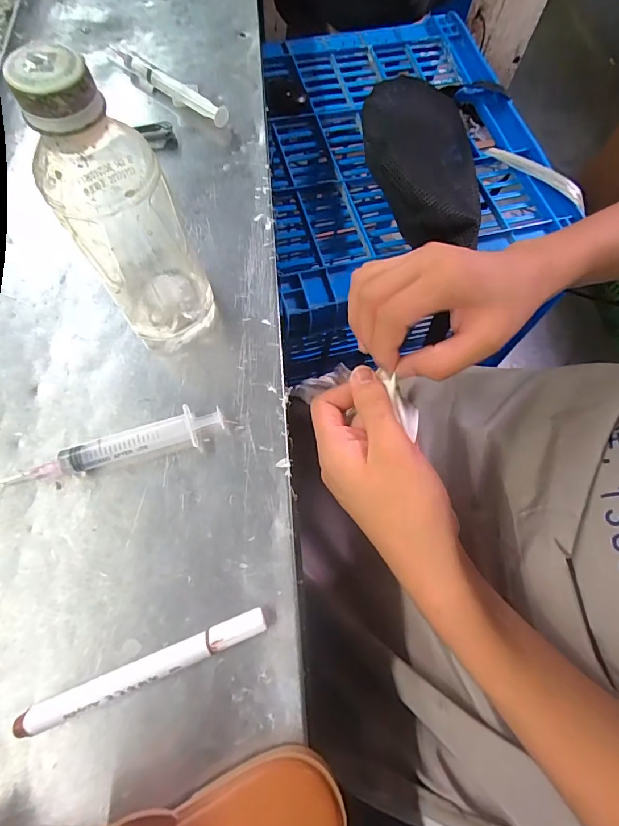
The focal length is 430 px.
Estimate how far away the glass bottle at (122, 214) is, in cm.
23.7
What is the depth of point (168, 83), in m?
0.395
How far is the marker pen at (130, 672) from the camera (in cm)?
22.6
